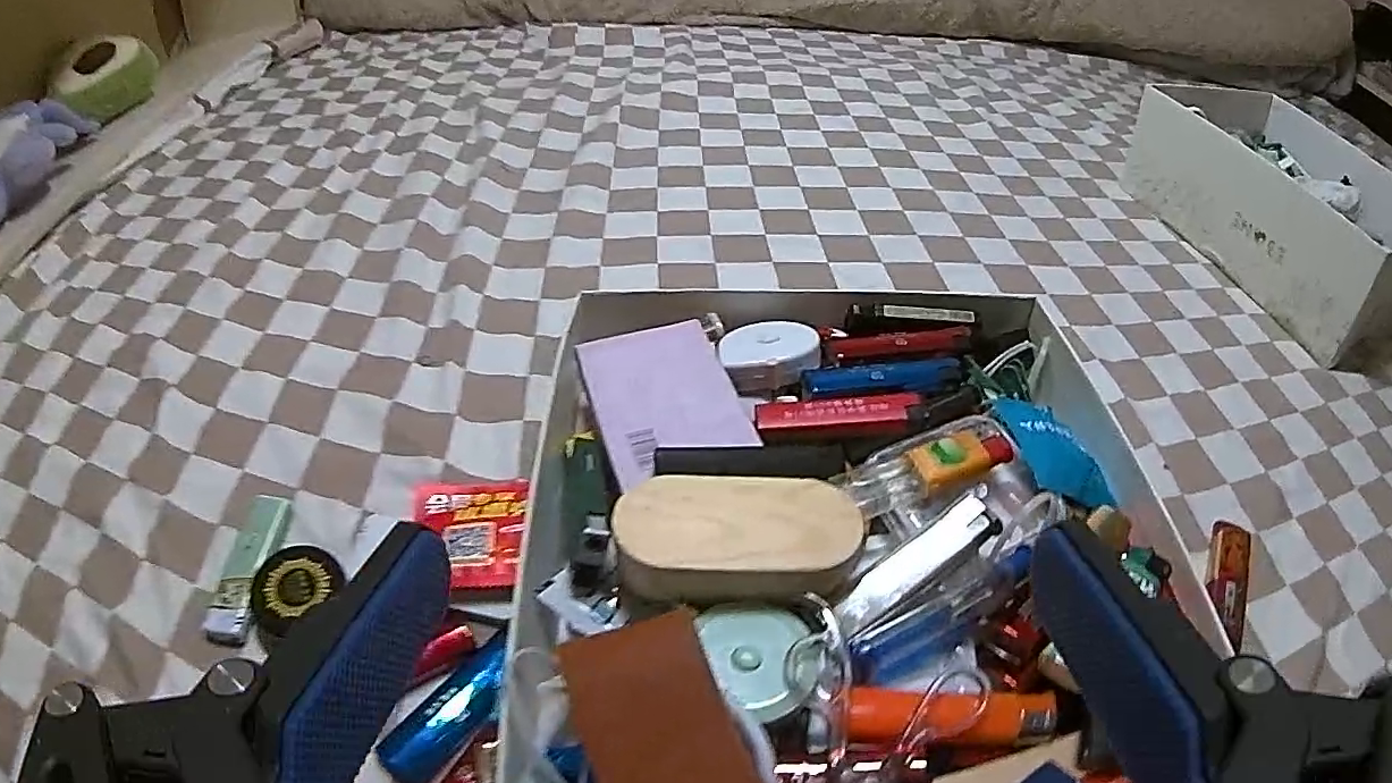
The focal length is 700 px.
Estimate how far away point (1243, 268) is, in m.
0.497
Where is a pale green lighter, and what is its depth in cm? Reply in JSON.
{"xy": [249, 567], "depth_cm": 24.9}
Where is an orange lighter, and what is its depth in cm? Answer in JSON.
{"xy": [952, 712], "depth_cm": 20.1}
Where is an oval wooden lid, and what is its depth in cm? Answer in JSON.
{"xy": [736, 533], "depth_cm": 24.2}
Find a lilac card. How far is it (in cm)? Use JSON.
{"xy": [663, 397], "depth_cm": 31.5}
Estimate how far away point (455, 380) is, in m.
0.378
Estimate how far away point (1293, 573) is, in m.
0.275
